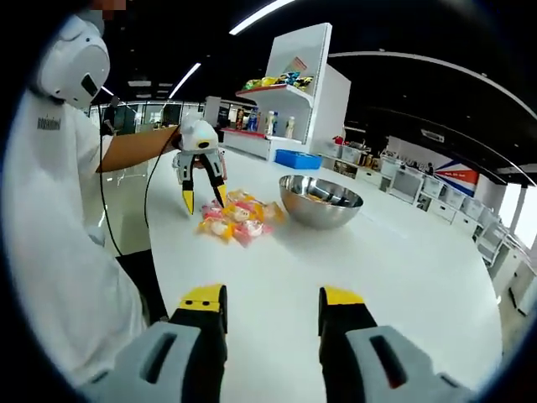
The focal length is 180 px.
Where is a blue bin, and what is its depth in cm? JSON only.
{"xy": [299, 159], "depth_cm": 103.9}
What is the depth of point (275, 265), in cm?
26.9
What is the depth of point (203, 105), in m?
5.805
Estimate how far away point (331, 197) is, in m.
0.438
